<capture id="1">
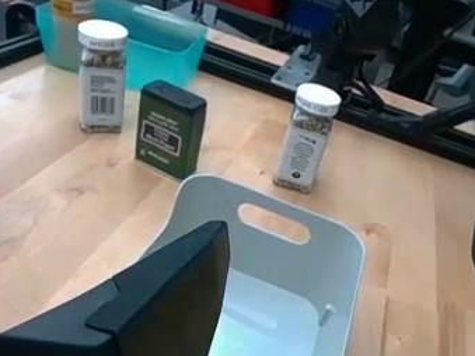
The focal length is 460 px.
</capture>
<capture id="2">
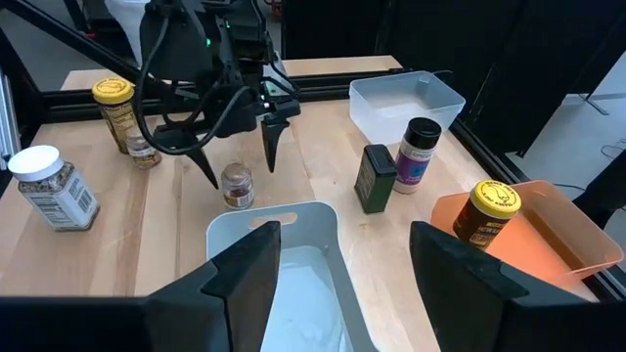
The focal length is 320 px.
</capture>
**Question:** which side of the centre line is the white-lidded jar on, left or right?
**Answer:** left

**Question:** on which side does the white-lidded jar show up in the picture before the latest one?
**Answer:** left

